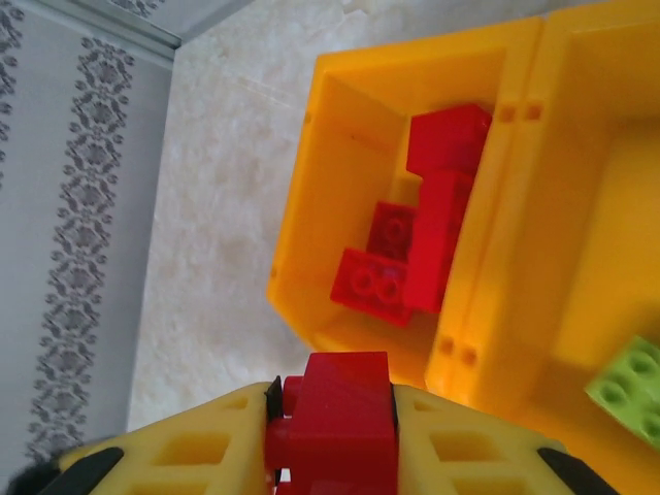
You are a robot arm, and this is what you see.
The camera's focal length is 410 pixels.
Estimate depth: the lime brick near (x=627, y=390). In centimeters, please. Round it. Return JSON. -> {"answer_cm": 16}
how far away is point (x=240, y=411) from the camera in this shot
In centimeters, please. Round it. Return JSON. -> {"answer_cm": 8}
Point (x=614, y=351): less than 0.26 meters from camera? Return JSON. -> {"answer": true}
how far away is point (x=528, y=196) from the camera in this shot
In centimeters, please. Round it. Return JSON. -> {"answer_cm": 14}
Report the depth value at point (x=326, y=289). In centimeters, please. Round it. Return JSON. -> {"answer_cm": 25}
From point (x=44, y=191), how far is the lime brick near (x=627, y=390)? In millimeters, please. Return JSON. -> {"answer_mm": 638}
